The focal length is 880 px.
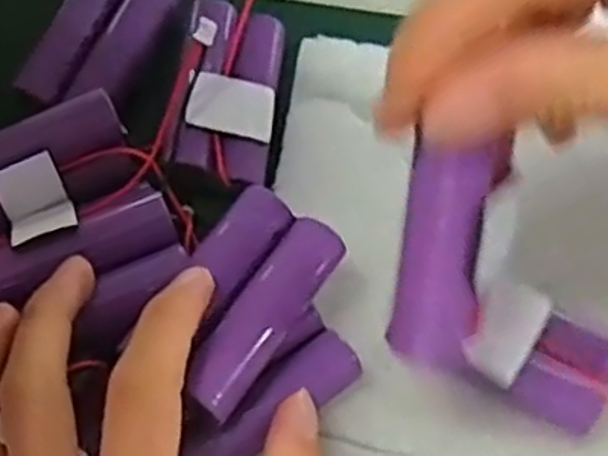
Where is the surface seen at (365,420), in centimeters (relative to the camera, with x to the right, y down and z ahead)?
(1.9, 5.9, 27.0)

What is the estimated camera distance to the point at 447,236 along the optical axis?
20.0 cm

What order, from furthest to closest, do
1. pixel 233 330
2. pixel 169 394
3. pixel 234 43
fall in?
pixel 234 43 → pixel 233 330 → pixel 169 394

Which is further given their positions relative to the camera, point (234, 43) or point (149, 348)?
point (234, 43)

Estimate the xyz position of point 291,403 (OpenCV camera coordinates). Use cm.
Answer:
(-0.4, 4.9, 24.4)

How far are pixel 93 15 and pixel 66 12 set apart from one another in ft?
0.033

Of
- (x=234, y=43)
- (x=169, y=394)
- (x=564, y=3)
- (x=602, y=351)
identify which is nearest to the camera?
(x=564, y=3)

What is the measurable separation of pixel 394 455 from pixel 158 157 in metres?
0.121

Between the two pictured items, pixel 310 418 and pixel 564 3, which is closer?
pixel 564 3

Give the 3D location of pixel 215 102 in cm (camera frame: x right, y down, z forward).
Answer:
(-3.0, -4.2, 29.8)

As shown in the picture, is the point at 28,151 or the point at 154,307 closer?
the point at 154,307

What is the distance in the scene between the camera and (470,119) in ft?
0.594

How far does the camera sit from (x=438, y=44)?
17.8cm

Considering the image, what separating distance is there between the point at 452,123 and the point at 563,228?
13.0 centimetres

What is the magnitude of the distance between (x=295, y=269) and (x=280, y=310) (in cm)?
1.4

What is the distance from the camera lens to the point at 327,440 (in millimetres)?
267

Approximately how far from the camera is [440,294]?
20.2 centimetres

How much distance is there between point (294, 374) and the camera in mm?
262

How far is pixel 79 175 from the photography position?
288 millimetres

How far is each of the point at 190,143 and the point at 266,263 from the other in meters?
0.059

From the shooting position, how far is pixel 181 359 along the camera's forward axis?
8.74 inches

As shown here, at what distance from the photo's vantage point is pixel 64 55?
12.10 inches
